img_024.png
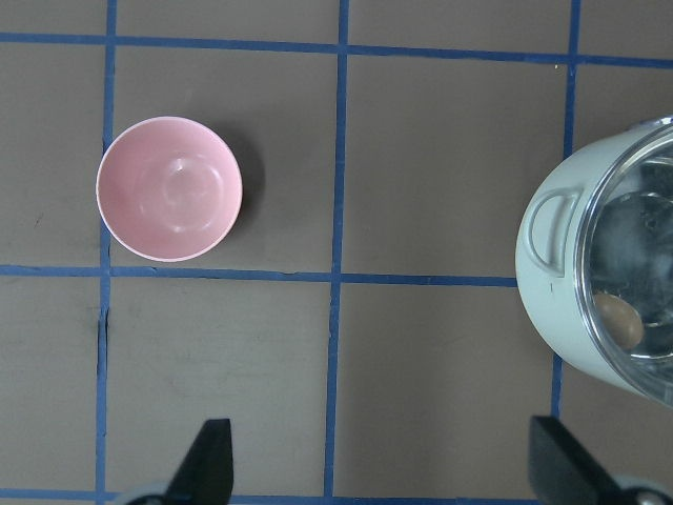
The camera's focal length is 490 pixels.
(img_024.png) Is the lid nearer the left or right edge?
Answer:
right
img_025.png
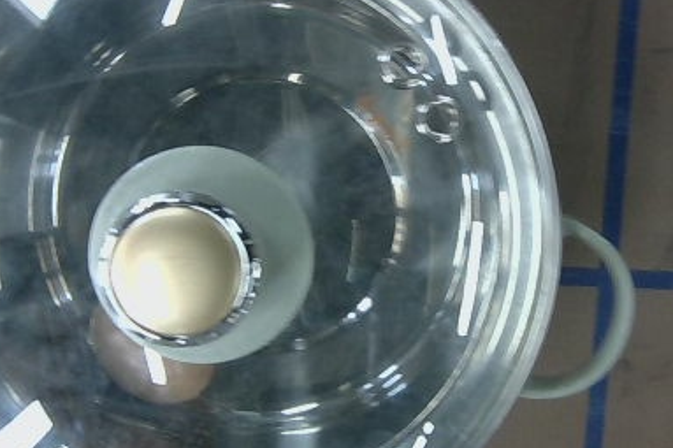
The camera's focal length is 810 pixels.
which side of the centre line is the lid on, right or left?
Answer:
left
